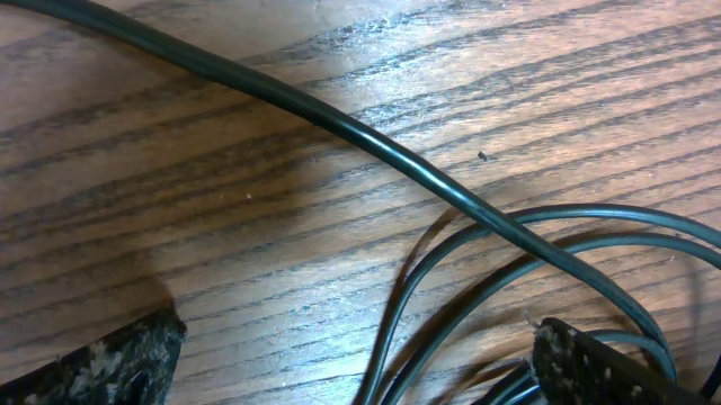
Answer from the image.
Query: Along the viewing direction, how far away is the spot at pixel (x=269, y=338)? Answer in a sentence.
Result: That's 10 centimetres.
Query: Is distance camera to the spot at pixel (x=606, y=164) smaller than 18 centimetres? Return a boolean.
Result: True
Query: what is distance of the spot at pixel (x=439, y=74) to the camera
Answer in a sentence.
Result: That's 9 centimetres.
Query: Give me the depth of the spot at pixel (x=555, y=46). Answer in a sentence.
Result: Its depth is about 10 centimetres.
Query: From the camera, how far is the spot at pixel (x=141, y=384)? Answer in a sentence.
Result: Its depth is about 8 centimetres.
Query: What is the depth value of the spot at pixel (x=377, y=334)? Answer in a sentence.
Result: I'd estimate 11 centimetres.
Query: I want to know how far the spot at pixel (x=696, y=65) is from the camera. Tell me briefly.
Result: Approximately 11 centimetres.
Query: I want to know how far the spot at pixel (x=555, y=46) is from the spot at pixel (x=606, y=164). Tell me briefly.
Result: 4 centimetres or so.
